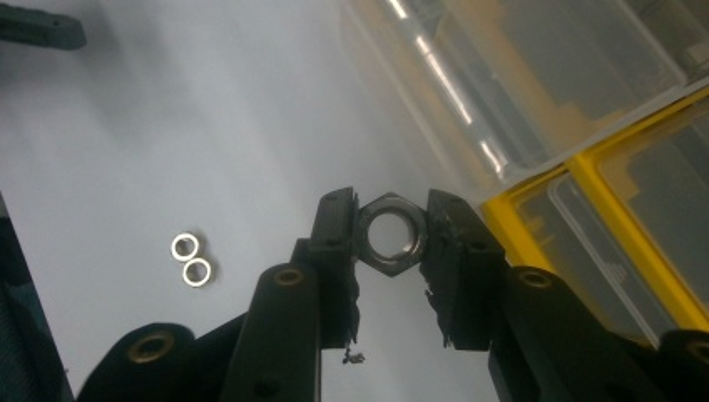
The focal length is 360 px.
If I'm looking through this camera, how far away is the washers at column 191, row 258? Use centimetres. 27.8
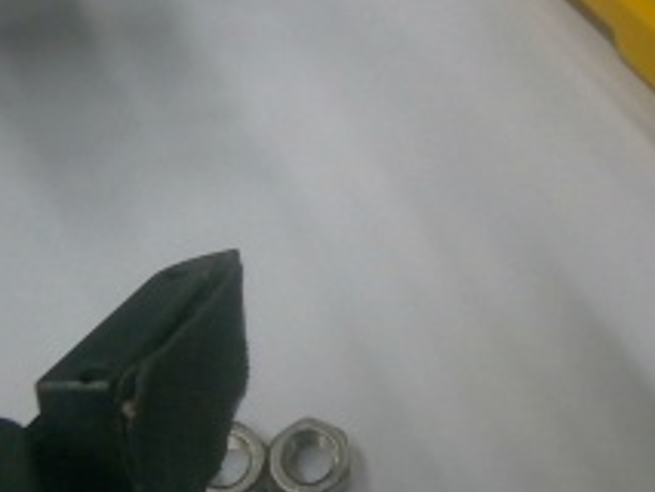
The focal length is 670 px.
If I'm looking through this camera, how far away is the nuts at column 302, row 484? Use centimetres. 17.9
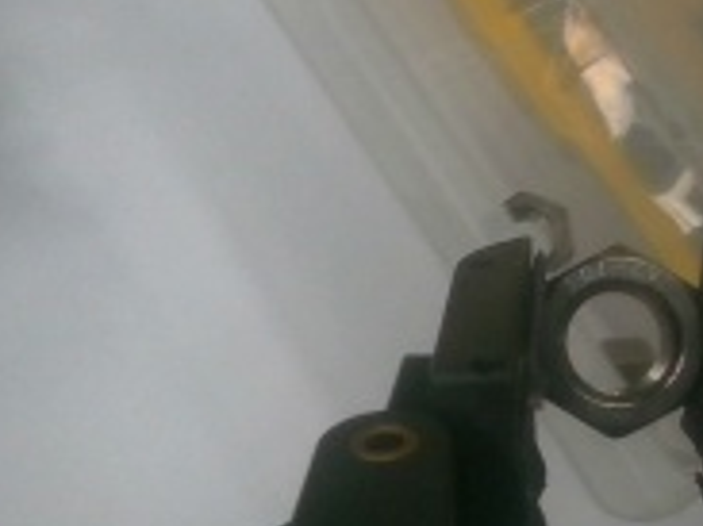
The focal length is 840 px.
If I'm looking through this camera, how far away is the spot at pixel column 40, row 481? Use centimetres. 32.8
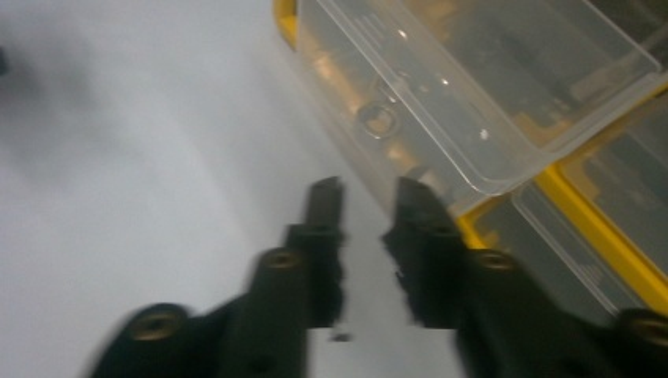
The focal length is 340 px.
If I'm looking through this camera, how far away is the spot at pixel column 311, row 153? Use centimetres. 29.9
